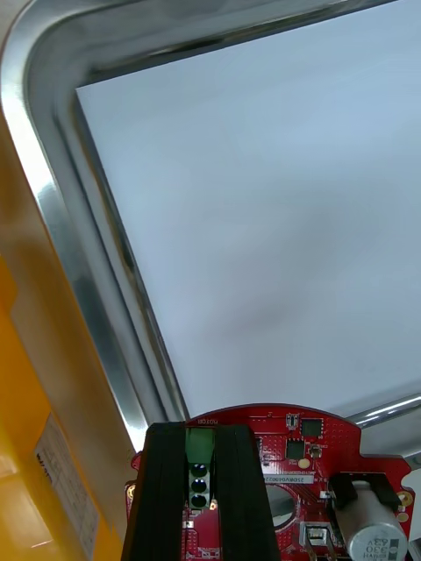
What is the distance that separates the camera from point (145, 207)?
165 mm

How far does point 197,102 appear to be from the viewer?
156 millimetres

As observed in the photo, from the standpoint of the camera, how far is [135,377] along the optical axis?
0.161 meters

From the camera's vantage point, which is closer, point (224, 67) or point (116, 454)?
point (224, 67)

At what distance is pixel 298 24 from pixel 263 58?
0.021 metres

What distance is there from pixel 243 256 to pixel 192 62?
9.2cm

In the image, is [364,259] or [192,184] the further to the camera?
[364,259]

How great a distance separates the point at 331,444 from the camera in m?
0.113

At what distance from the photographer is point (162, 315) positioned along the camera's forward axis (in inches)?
7.05

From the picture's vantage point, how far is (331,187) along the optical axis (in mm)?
174

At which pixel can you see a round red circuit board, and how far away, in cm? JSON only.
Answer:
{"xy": [308, 448], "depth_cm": 11.3}

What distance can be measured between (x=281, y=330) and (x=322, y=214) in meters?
0.066

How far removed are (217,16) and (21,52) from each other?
0.077 metres

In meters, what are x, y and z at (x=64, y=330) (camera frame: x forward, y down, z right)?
(0.175, 0.030, -0.070)

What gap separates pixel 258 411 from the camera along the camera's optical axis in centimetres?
11.2

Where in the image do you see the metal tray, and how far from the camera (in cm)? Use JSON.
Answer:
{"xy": [52, 174], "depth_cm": 13.2}

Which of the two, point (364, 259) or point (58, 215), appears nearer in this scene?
point (58, 215)

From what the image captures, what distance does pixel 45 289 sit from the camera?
17.0cm

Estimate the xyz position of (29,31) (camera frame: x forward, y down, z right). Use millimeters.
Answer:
(120, -85, -61)
